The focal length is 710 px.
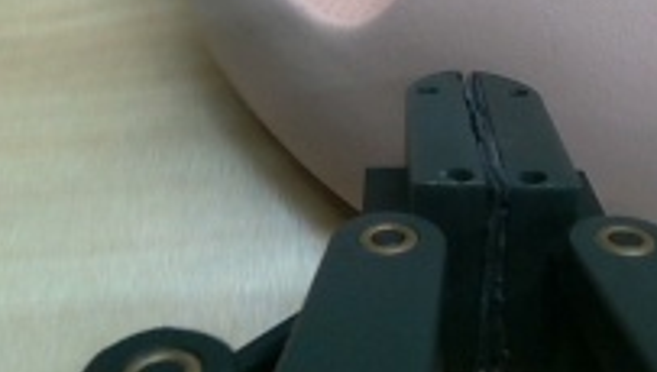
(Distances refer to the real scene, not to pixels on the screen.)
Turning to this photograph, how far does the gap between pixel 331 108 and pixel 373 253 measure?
0.05 m

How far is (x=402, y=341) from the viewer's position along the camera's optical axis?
0.06 meters

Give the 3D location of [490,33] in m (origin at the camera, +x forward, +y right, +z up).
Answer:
(0.107, 0.025, 0.024)

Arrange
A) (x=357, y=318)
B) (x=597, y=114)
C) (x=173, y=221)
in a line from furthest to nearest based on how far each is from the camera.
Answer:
(x=173, y=221) → (x=597, y=114) → (x=357, y=318)

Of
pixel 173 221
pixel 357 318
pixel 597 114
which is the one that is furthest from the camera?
pixel 173 221

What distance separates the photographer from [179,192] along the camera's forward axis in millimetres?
139

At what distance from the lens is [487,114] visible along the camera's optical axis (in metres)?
0.10

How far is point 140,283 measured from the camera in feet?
0.43

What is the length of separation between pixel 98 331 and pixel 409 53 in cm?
7.1

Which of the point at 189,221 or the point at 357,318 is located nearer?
the point at 357,318

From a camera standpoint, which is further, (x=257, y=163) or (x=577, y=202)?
(x=257, y=163)

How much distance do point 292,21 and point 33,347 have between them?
0.07 m

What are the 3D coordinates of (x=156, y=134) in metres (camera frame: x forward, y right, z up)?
(0.143, -0.033, 0.010)

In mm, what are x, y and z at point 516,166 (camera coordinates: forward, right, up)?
(84, 23, 2)

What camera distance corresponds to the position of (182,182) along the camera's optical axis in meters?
0.14

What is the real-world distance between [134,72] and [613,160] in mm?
96

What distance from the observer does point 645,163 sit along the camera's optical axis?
0.363 feet

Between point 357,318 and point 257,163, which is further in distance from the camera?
point 257,163

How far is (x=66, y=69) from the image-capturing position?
0.15 meters

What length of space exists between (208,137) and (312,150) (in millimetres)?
22

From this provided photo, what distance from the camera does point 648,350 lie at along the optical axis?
0.192 feet

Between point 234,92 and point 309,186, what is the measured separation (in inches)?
1.02

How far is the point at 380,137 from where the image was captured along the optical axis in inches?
4.56
